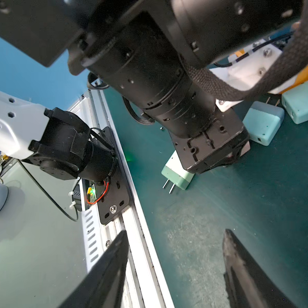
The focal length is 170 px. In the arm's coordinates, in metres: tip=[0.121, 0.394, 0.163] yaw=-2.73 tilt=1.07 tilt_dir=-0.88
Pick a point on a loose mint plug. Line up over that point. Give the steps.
Loose mint plug: at (175, 174)
Going straight down, the gripper lands at: (231, 253)
Error right in the picture ≈ -0.060 m
Error up in the picture ≈ 0.094 m
Picture right, in the arm's axes = (cos(yaw), sin(yaw)) = (cos(-2.73), sin(-2.73)) = (-0.916, -0.400)
Picture up, in the arm's axes = (-sin(yaw), cos(yaw)) = (0.400, -0.916)
Move = error right × picture right + error up × picture up = -0.060 × (-0.916, -0.400) + 0.094 × (0.400, -0.916) = (0.093, -0.062) m
New position = tip + move = (0.121, 0.394) + (0.093, -0.062) = (0.214, 0.332) m
Distance to move = √(0.093² + (-0.062)²) = 0.112 m
Lined up to begin with (within 0.02 m)? 0.112 ≥ 0.02, so no
